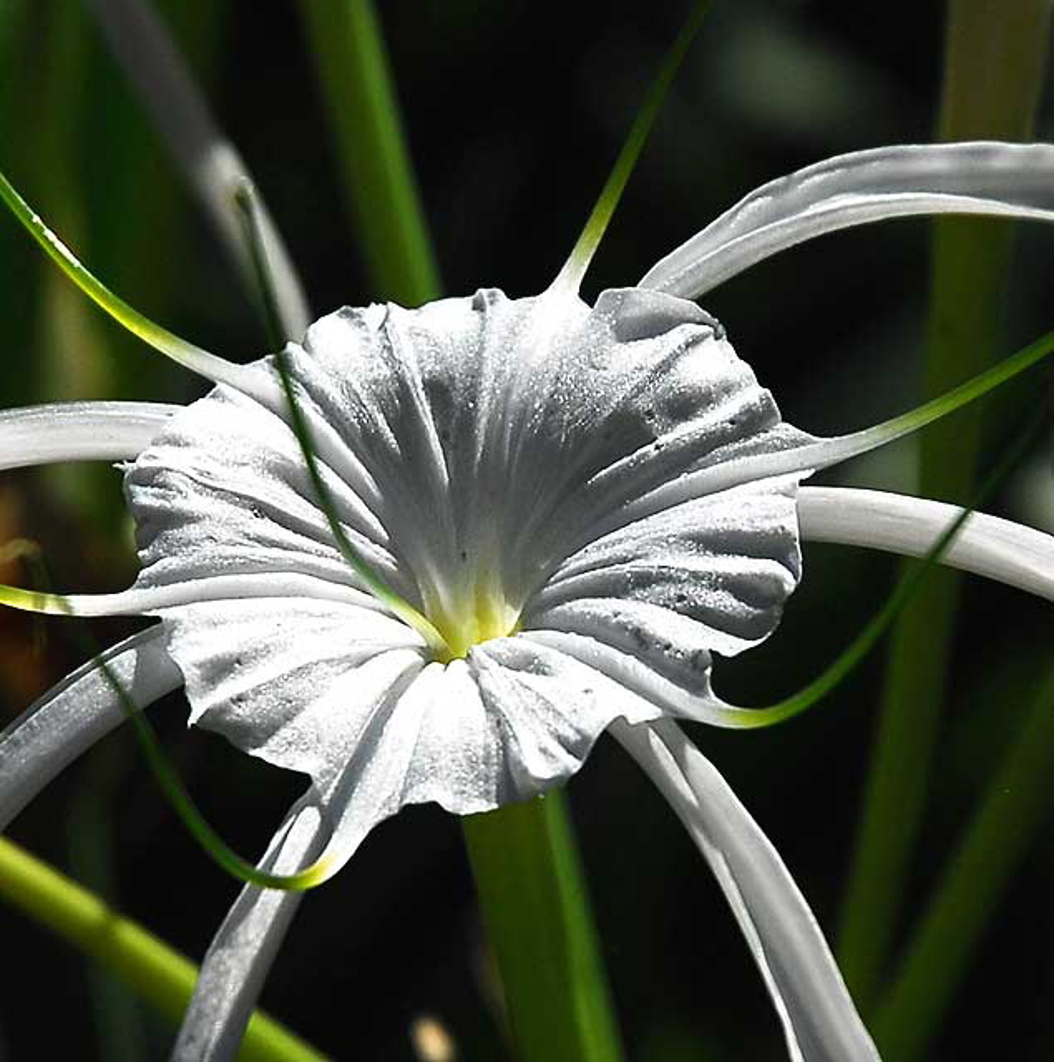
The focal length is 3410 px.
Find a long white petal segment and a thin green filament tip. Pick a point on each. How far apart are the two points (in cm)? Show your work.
Long white petal segment: at (757, 896), depth ~ 34.0 cm
Thin green filament tip: at (261, 261), depth ~ 33.5 cm
Offset in the image plane ~ 8.0 cm
Depth offset = 34.0 - 33.5 = 0.5 cm
Straight-line distance = sqrt(offset in the image plane**2 + depth offset**2) = sqrt(8.0**2 + 0.5**2) = 8.0 cm
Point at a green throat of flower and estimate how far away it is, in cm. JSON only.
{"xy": [472, 623], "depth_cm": 36.7}
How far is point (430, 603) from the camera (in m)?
0.37
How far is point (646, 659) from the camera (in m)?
0.35
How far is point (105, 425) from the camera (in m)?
0.38
